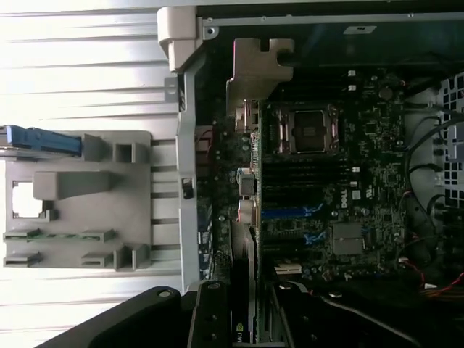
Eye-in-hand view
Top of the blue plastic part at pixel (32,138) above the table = 16 centimetres
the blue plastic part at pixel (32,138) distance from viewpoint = 29 centimetres
